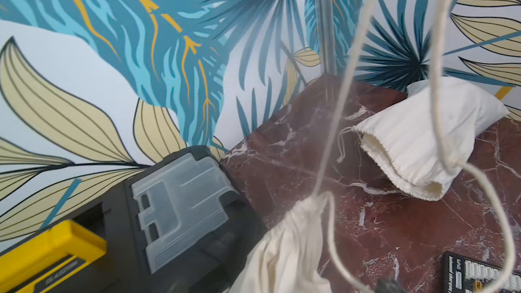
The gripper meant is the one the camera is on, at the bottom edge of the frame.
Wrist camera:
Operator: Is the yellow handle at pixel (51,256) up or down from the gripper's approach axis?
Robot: In the tool frame, the vertical direction toward the yellow handle at pixel (51,256) is down.
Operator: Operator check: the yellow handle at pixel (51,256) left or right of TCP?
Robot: Aligning the TCP with the yellow handle at pixel (51,256) requires a shift to the left.
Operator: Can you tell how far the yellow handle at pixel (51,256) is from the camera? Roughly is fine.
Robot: The camera sees the yellow handle at pixel (51,256) at a depth of 210 millimeters.
